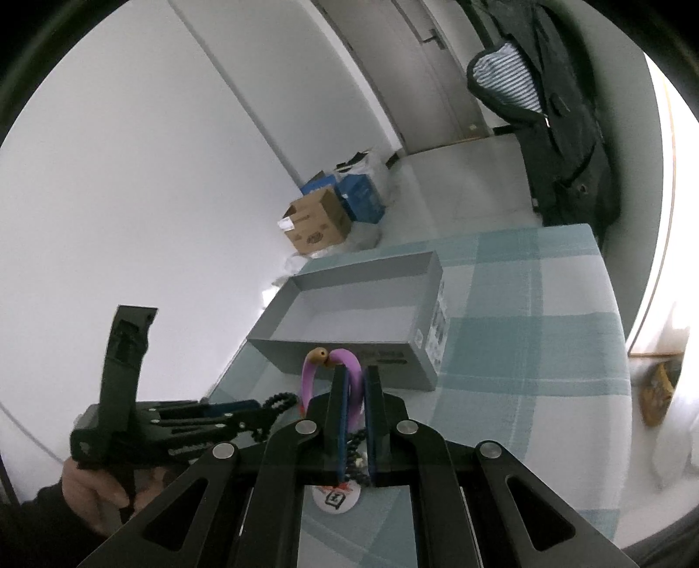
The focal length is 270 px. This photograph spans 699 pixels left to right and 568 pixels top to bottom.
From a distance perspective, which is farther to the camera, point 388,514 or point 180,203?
point 180,203

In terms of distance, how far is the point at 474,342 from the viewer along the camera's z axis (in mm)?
207

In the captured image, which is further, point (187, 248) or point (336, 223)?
point (336, 223)

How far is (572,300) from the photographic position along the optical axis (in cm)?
17.5

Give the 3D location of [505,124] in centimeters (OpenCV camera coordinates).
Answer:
(123.9, -149.5, 163.0)

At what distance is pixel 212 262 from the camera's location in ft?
3.31

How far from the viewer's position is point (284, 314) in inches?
12.11

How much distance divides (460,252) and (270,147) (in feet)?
4.28

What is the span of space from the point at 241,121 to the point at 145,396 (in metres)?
1.31

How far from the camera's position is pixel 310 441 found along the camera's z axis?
0.07 meters

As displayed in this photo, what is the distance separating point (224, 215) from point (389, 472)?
1217 millimetres

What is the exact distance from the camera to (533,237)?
25.1 centimetres

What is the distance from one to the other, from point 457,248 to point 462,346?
145 millimetres

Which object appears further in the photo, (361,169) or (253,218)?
(361,169)

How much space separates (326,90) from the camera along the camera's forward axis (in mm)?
1530

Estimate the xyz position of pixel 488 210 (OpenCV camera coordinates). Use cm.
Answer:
(59.3, -42.0, 106.5)

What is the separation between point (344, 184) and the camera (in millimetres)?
1311

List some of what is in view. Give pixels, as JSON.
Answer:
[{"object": "purple bangle", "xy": [355, 379]}]
